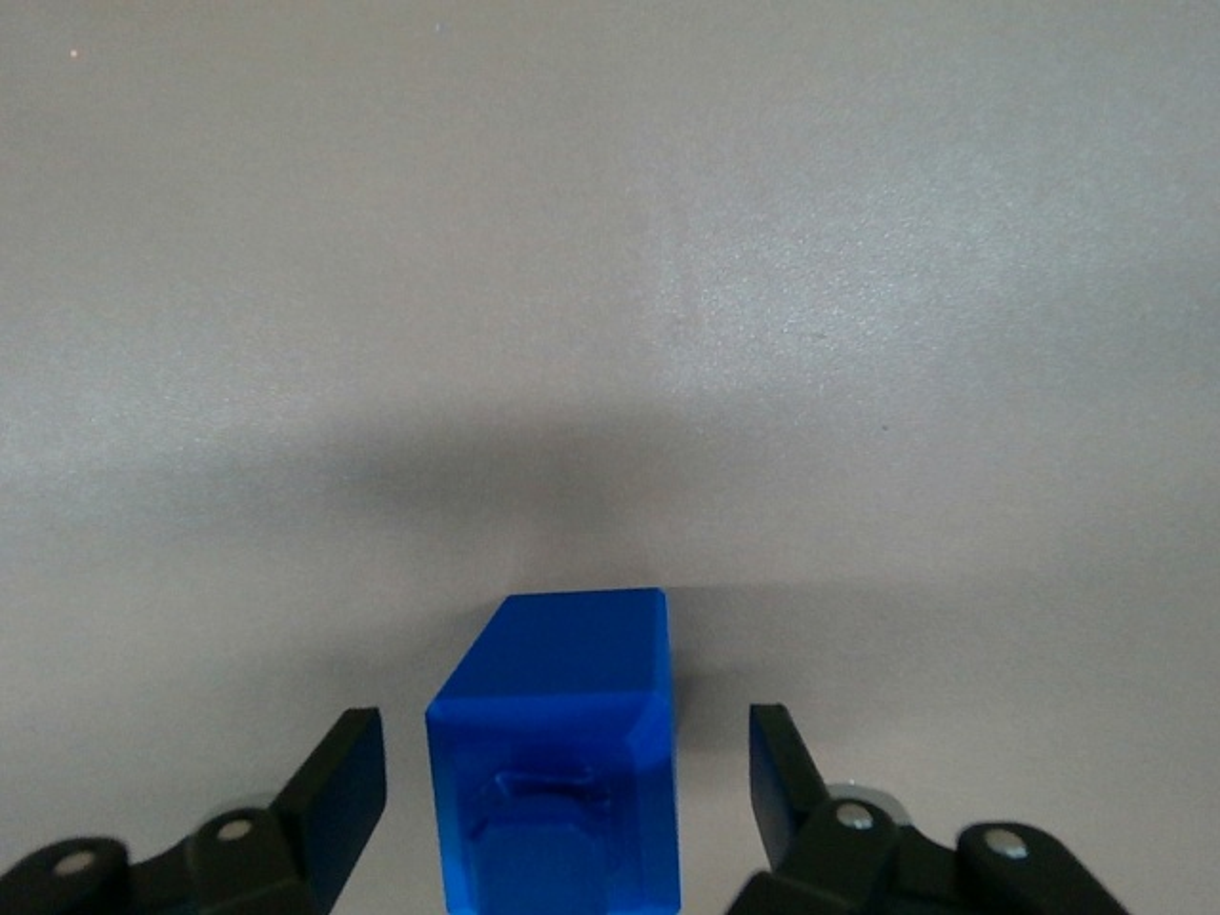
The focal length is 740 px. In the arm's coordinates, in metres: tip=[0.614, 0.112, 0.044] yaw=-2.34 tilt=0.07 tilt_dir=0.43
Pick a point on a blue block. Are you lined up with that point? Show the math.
Blue block: at (561, 753)
Spot straight below the gripper: (572, 710)
Error right in the image ≈ 0.001 m
Error up in the image ≈ 0.002 m
Image right, in the arm's axes = (cos(yaw), sin(yaw)) = (cos(-2.34), sin(-2.34)) = (-0.696, -0.718)
Image up, in the arm's axes = (-sin(yaw), cos(yaw)) = (0.718, -0.696)
Move = error right × image right + error up × image up = 0.001 × (-0.696, -0.718) + 0.002 × (0.718, -0.696) = (0.001, -0.002) m
Target = tip + move = (0.614, 0.112) + (0.001, -0.002) = (0.615, 0.110) m
Length of the move = √(0.001² + (-0.002)²) = 0.002 m
Lined up (within 0.02 m)? 0.002 < 0.02, so yes
